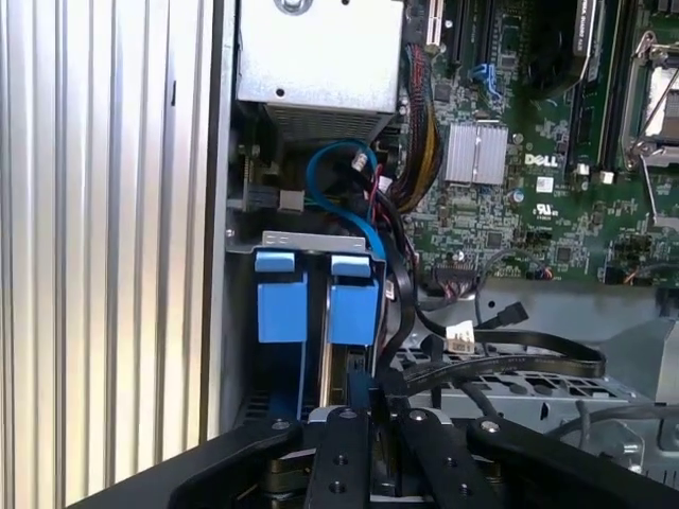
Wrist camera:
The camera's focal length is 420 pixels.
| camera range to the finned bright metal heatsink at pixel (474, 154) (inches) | 12 |
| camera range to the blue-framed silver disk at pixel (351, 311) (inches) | 7 |
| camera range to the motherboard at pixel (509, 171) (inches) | 12 |
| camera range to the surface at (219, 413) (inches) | 7 |
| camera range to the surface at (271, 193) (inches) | 8 |
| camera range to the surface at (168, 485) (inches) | 3 |
